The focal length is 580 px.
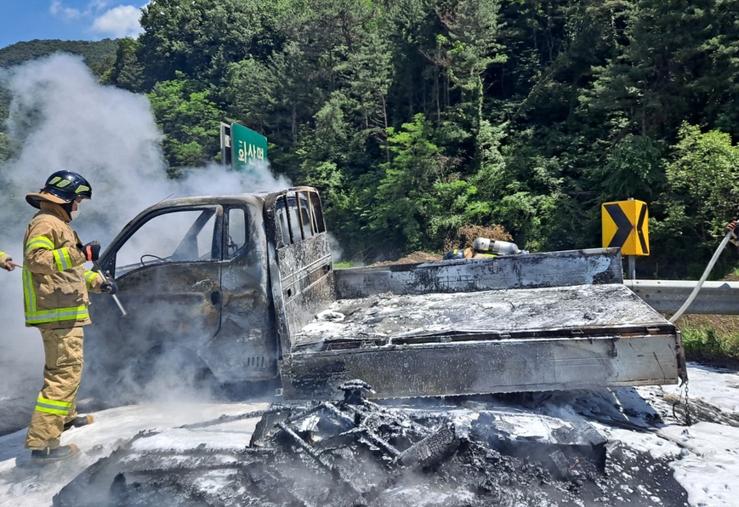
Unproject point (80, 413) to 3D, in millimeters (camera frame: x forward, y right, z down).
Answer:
(5009, -2516, 1396)

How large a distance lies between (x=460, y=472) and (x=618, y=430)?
4.47 ft

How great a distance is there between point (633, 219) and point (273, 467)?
4641 mm

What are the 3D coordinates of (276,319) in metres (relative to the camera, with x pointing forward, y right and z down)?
(4.54, -0.73, 0.52)

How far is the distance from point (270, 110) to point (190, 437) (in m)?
27.9

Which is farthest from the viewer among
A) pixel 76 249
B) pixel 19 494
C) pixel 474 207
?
pixel 474 207

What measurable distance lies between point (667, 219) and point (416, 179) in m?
9.60

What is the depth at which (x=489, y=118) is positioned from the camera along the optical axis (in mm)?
20705

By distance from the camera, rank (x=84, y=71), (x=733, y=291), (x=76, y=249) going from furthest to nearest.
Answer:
(x=84, y=71), (x=733, y=291), (x=76, y=249)

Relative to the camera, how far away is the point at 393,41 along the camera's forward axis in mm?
24996

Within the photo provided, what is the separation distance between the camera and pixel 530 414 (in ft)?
12.7

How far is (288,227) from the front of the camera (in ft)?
16.7

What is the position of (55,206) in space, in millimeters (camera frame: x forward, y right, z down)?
(4296, -2329, -350)

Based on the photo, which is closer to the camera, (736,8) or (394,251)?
(736,8)

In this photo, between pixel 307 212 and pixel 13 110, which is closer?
pixel 307 212

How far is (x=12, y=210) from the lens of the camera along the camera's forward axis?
1412 centimetres

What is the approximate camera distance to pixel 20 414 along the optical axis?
5.12 metres

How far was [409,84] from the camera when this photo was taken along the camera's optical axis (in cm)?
2435

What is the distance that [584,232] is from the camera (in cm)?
1456

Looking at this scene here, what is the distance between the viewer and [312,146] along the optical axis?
26.4 metres

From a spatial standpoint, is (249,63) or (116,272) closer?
(116,272)

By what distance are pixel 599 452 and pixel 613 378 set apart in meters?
0.55

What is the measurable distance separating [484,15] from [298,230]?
59.5 ft
